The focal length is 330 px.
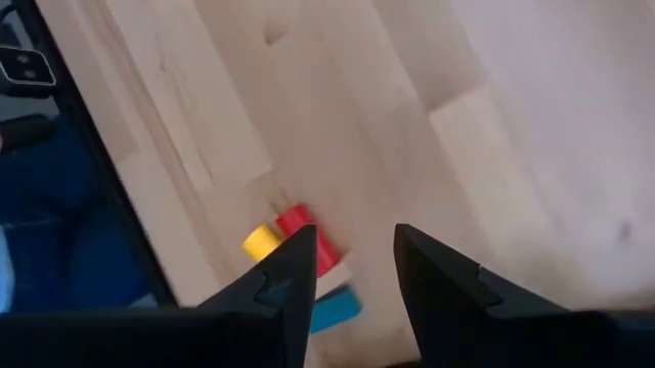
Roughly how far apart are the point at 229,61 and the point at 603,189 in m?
0.307

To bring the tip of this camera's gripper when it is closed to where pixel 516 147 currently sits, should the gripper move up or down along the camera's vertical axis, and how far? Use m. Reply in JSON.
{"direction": "up", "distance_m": 0.043}

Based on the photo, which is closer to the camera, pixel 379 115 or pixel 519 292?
pixel 519 292

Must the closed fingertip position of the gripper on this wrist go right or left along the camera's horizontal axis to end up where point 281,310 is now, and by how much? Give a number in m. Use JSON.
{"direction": "left", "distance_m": 0.018}

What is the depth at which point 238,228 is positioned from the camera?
0.328 m

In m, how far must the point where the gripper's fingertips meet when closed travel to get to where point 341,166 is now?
0.175

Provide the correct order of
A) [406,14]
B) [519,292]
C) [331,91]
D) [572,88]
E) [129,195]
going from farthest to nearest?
[129,195] → [331,91] → [406,14] → [572,88] → [519,292]

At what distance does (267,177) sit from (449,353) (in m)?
0.250

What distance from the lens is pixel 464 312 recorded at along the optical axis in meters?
0.069

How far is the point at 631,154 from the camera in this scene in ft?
0.692

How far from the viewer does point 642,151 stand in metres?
0.209

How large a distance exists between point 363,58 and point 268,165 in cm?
12.4

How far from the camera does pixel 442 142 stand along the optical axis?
0.250m

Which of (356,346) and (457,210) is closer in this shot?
(457,210)

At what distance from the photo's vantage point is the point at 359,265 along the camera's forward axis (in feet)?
0.952

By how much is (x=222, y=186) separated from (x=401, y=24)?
0.216 m

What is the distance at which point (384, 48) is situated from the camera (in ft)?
0.832

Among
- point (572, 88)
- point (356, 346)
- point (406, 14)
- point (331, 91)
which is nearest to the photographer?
point (572, 88)

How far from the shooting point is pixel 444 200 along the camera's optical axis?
0.840ft

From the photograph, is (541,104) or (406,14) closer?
(541,104)

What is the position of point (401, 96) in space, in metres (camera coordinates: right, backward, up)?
(0.058, -0.255, 0.066)

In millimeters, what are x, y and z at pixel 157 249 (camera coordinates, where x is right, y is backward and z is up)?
(-191, -373, -76)

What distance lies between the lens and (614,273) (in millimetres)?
224

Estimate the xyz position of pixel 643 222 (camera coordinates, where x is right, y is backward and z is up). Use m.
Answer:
(0.207, -0.214, -0.026)

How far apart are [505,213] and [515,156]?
0.136ft

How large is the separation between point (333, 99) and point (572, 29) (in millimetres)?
168

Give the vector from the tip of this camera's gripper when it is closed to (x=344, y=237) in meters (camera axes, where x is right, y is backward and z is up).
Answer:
(0.005, -0.181, -0.030)
